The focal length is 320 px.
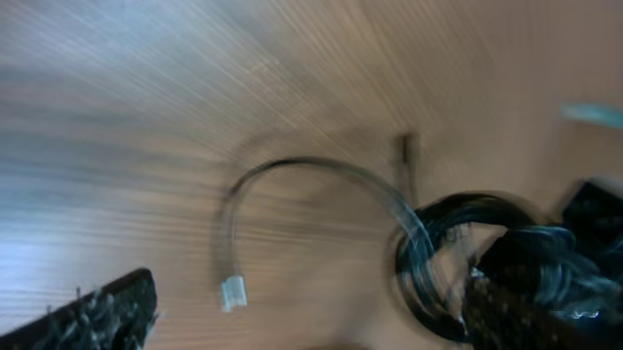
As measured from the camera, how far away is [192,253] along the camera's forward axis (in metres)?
0.25

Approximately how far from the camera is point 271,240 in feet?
0.99

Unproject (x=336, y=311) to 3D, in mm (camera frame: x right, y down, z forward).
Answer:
(33, 190, 440)

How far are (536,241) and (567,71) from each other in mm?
660

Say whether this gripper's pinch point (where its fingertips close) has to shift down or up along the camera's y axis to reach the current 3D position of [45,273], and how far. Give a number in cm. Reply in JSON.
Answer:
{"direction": "down", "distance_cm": 2.5}

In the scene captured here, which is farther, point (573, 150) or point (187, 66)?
point (573, 150)

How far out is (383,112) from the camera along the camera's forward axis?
0.33 meters

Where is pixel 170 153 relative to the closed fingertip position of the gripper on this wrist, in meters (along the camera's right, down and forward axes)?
(-0.092, -0.048, 0.113)

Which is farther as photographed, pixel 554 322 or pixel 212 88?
pixel 212 88

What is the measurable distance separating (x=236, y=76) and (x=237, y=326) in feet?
0.80

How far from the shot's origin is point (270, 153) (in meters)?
0.26

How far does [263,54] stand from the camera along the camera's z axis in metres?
0.22

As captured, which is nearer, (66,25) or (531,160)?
(66,25)

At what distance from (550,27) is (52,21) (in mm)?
679

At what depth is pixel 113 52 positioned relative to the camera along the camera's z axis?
0.547 ft

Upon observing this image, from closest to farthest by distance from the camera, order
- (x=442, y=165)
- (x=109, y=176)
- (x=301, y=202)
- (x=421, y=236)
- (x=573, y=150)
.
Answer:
(x=109, y=176) < (x=421, y=236) < (x=301, y=202) < (x=442, y=165) < (x=573, y=150)

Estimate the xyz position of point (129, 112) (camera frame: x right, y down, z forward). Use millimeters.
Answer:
(-106, -37, 183)

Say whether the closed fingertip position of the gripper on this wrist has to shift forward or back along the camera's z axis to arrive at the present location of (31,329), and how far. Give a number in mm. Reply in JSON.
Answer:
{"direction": "back", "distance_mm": 36}

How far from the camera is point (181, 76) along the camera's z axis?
19.3cm

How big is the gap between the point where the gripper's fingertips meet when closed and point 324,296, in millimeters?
332

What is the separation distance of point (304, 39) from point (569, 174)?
36.90 inches

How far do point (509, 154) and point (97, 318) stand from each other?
743mm

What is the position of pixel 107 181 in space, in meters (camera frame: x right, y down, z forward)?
(-0.124, 0.004, 0.190)

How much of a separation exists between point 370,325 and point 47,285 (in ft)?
1.55

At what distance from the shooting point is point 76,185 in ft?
0.59

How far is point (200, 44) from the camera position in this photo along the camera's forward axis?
0.632 ft

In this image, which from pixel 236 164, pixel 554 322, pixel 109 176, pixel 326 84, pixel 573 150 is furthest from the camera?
pixel 573 150
